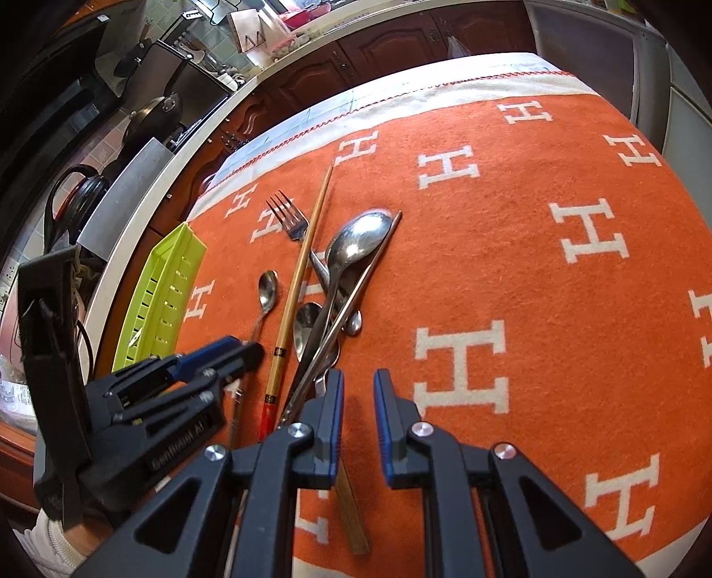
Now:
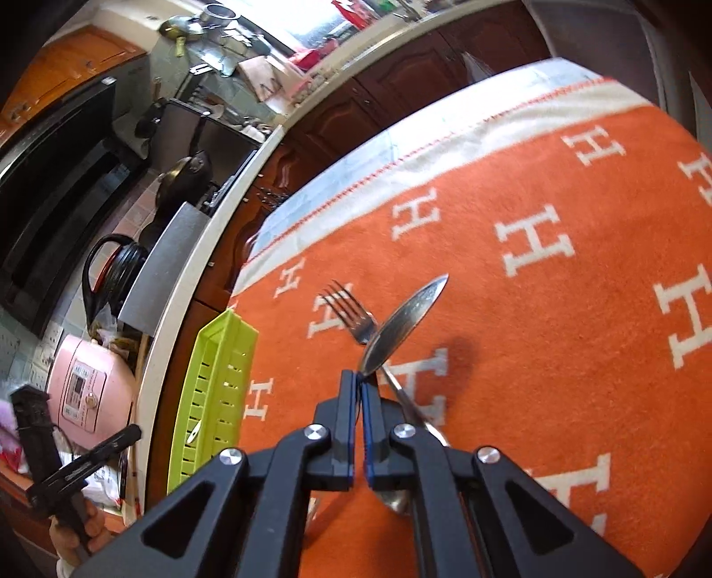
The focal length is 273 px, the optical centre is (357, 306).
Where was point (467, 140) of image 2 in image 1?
[416, 99]
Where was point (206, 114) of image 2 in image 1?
[188, 57]
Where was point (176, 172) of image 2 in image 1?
[148, 110]
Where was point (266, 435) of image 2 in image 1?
[202, 330]
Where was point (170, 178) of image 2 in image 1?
[141, 116]
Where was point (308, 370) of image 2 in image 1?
[246, 267]
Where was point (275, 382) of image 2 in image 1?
[216, 283]
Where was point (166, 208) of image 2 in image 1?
[132, 146]
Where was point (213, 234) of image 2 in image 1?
[175, 169]
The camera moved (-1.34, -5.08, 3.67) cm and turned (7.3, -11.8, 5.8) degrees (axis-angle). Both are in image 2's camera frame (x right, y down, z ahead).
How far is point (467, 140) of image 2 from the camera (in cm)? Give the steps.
Match in image 1: (416, 99)
Lens distortion: too large to triangulate
Depth ≈ 22.2 cm
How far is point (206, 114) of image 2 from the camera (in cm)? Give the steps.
Match in image 1: (188, 57)
Lens distortion: too large to triangulate
Depth ≈ 53.1 cm
